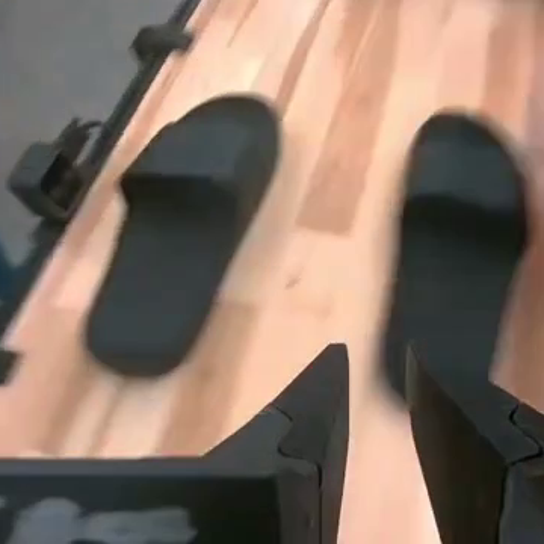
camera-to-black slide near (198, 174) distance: 35.0 cm.
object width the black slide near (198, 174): 8.9 cm.
